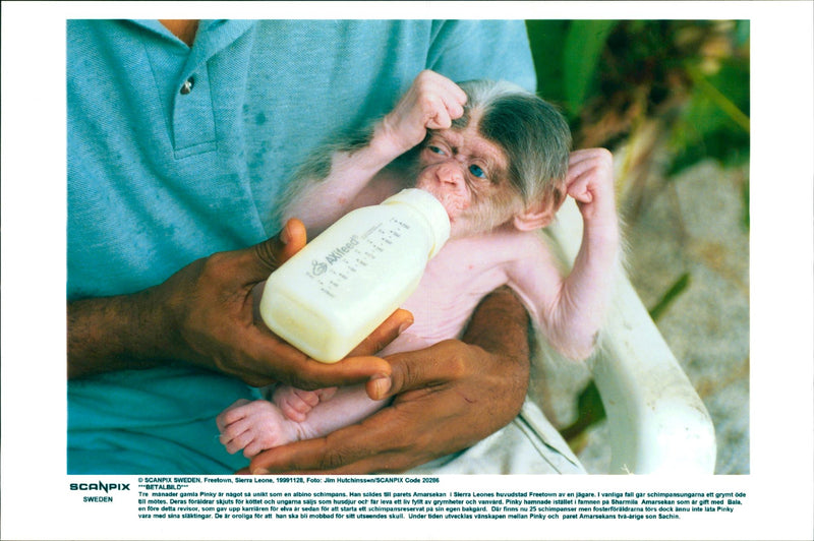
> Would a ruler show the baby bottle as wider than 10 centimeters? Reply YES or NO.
NO
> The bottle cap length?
about 4.2 centimeters
